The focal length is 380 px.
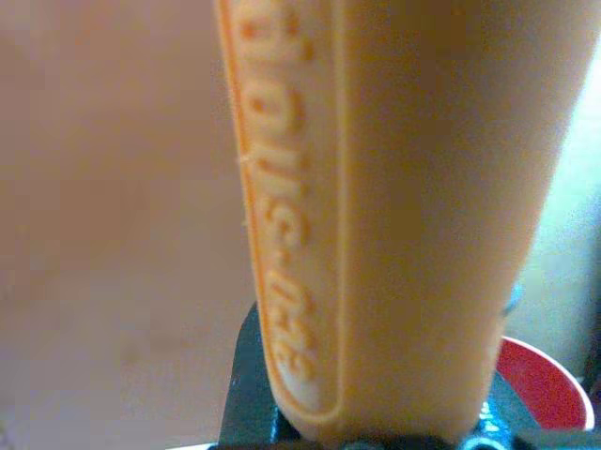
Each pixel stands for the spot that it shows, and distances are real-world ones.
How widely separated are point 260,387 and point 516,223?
0.055m

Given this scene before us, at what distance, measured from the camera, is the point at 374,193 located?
0.048 metres

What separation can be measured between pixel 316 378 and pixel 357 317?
0.016 m

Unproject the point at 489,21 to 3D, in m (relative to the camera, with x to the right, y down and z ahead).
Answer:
(0.019, -0.021, 0.039)

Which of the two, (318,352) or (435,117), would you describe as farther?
(318,352)

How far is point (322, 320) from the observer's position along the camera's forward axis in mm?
61

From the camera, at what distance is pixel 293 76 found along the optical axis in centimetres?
4.6

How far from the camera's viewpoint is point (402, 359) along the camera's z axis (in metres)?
0.059

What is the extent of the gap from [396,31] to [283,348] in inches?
2.11

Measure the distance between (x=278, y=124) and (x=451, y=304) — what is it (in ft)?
0.114

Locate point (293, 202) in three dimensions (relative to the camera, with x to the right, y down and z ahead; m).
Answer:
(-0.001, -0.003, 0.055)

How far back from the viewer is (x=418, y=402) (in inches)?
2.48

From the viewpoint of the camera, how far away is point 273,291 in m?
0.065

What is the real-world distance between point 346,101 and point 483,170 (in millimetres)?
19

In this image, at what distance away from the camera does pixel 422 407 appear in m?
0.063

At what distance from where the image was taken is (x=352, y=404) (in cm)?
6.5

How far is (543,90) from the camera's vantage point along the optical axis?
44mm

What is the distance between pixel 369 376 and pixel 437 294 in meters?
0.018

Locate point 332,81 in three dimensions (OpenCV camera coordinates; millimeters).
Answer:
(3, -16, 44)
